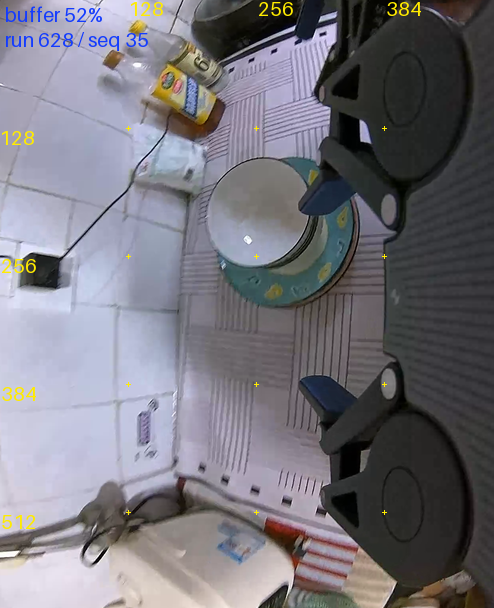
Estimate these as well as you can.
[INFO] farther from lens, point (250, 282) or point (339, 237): point (250, 282)
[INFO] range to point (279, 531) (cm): 35
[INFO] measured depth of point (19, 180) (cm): 29
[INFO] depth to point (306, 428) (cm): 35
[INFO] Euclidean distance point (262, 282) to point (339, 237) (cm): 11
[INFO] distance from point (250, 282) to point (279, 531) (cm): 37
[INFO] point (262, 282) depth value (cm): 35
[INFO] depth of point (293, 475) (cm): 35
